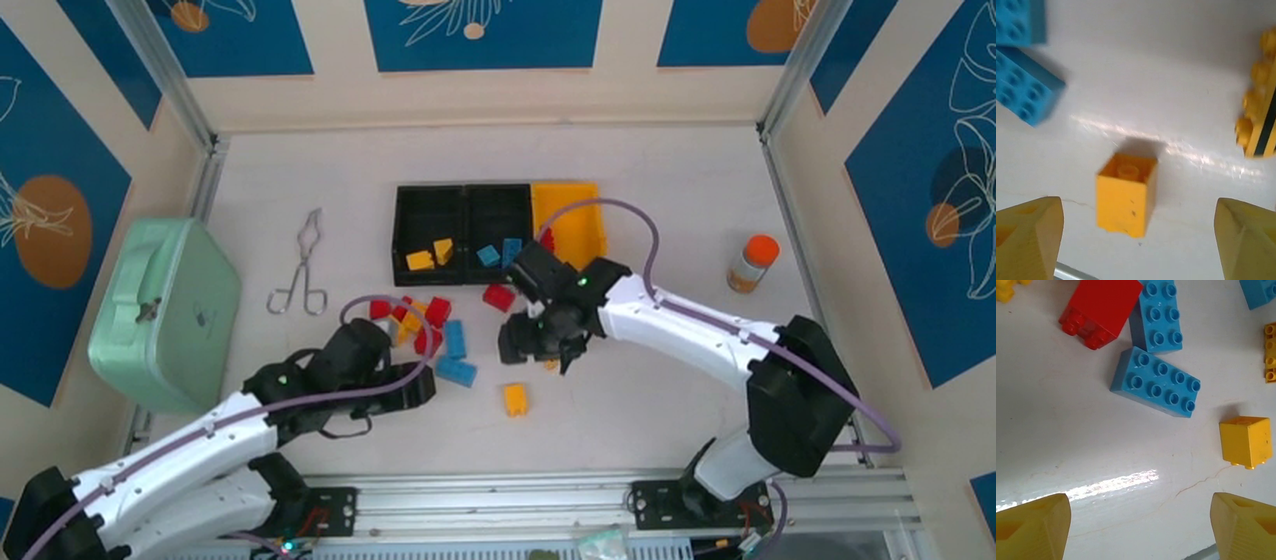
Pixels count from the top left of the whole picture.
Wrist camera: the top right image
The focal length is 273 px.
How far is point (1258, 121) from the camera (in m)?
0.128
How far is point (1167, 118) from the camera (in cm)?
17.3
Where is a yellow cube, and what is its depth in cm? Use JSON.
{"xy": [1127, 193], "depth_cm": 16.0}
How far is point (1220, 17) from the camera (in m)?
0.148
